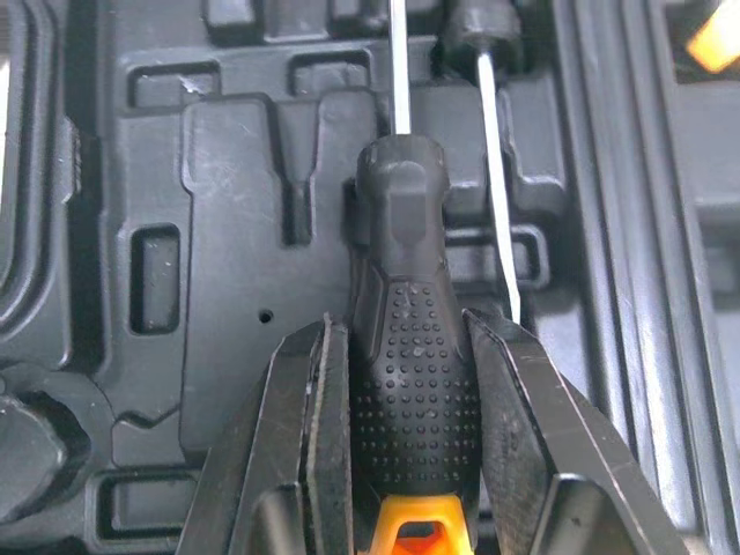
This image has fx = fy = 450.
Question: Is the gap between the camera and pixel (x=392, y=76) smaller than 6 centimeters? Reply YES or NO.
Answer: NO.

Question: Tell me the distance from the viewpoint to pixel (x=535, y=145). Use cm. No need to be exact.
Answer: 11

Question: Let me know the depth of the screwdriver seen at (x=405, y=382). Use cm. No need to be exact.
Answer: 8

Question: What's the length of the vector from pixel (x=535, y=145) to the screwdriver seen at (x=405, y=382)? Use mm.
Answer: 71

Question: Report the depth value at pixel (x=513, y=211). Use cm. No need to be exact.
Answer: 12

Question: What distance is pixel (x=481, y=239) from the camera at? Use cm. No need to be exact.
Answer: 12

